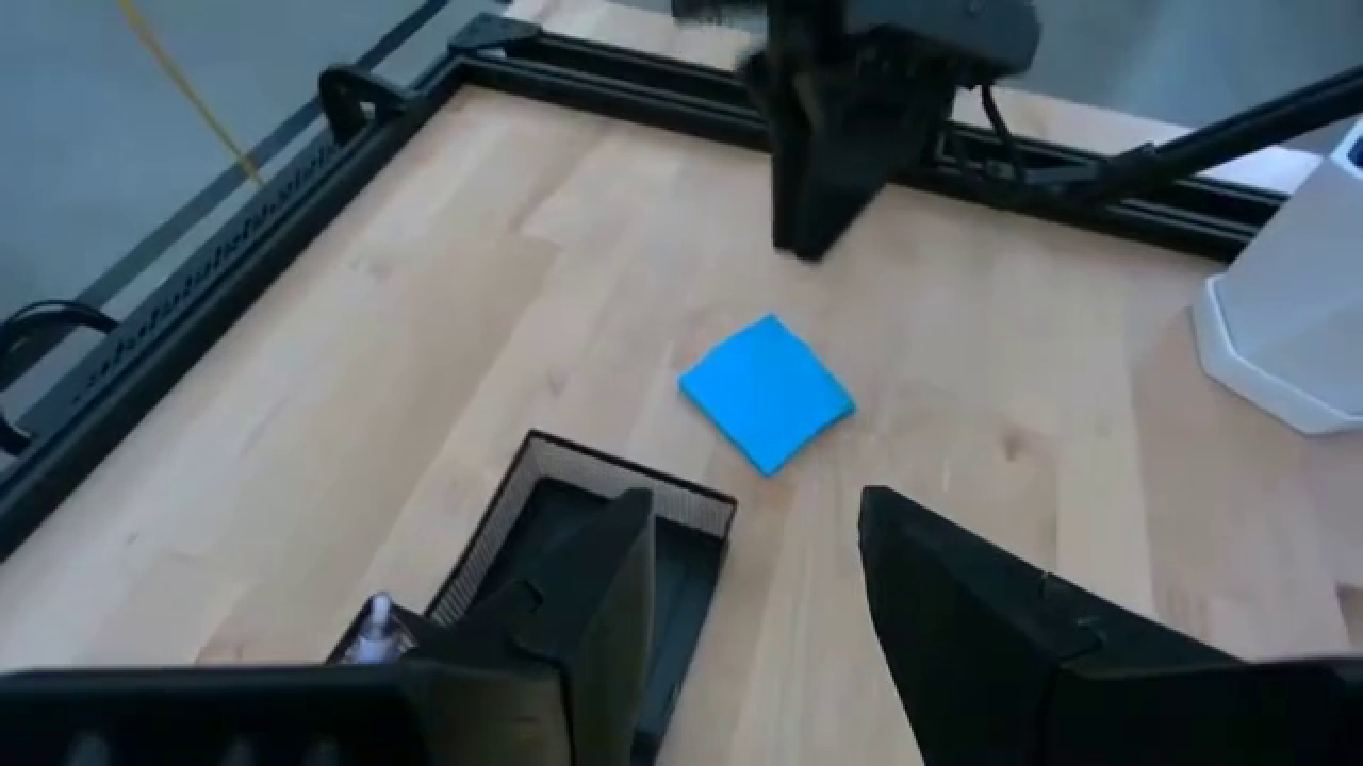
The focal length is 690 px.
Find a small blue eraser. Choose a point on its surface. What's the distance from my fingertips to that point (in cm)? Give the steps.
Where the fingertips would meet: at (750, 510), depth ≈ 11.0 cm
Small blue eraser: at (763, 390), depth ≈ 39.2 cm
Forward = object depth - fingertip depth = 39.2 - 11.0 = 28.2 cm
Right of the fingertips ≈ 3.3 cm
Down from the fingertips ≈ -1.9 cm
Distance = √(forward² + right² + down²) = √(28.2² + 3.3² + (-1.9)²) = 28.5 cm
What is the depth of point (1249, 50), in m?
2.510
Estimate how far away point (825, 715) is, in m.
0.303
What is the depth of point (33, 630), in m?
0.303
